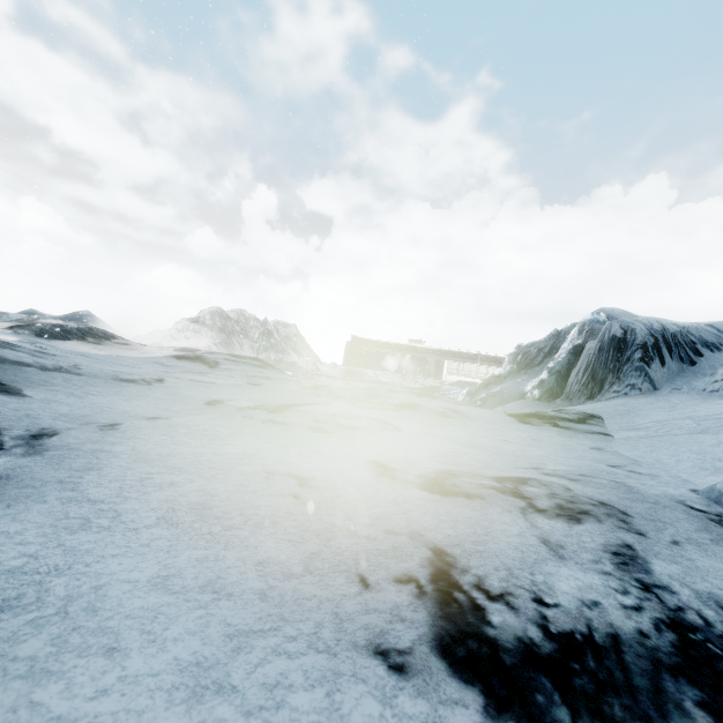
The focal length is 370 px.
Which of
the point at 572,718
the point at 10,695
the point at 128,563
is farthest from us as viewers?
the point at 128,563

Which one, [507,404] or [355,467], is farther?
[507,404]

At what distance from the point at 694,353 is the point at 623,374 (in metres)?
1.99

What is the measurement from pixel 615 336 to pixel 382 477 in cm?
1032

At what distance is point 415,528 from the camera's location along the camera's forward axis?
165 cm

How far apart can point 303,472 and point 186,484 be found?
0.66 m

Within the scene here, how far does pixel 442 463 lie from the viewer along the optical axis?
284cm

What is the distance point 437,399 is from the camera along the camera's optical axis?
8.01 metres

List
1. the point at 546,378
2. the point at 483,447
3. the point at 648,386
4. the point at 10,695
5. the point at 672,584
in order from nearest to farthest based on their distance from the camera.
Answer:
the point at 10,695 < the point at 672,584 < the point at 483,447 < the point at 648,386 < the point at 546,378

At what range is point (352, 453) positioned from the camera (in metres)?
2.93

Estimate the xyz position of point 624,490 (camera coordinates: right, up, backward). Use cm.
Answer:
(185, -91, -263)

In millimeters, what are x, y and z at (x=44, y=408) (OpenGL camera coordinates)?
(-2491, -372, -2887)

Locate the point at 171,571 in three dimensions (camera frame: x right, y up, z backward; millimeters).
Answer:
(-622, -688, -1208)

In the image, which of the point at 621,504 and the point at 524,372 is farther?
the point at 524,372

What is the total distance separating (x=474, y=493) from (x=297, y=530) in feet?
3.45

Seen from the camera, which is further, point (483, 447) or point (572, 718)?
point (483, 447)

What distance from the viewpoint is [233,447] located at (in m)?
2.72

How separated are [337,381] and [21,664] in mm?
17906

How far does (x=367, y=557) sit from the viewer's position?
1.41 m

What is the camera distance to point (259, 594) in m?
1.15

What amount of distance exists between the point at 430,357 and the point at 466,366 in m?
4.74

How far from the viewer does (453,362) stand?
157 feet

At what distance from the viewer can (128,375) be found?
5.56 metres
